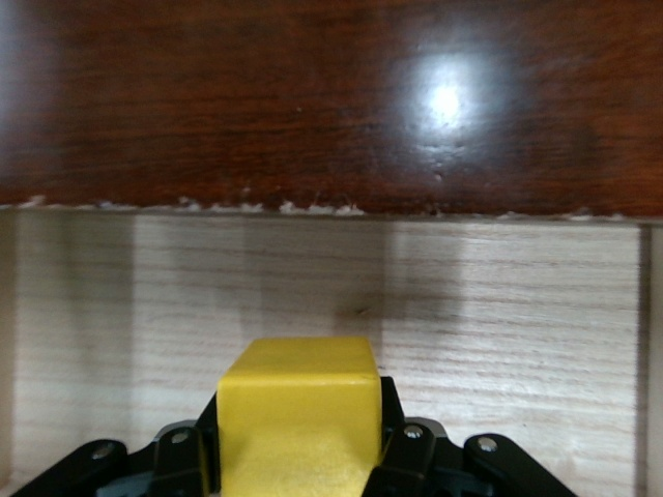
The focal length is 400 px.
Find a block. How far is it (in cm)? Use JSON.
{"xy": [300, 399], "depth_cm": 12.0}
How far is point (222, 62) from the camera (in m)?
0.12
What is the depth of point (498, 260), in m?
0.18
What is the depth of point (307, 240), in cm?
19.2
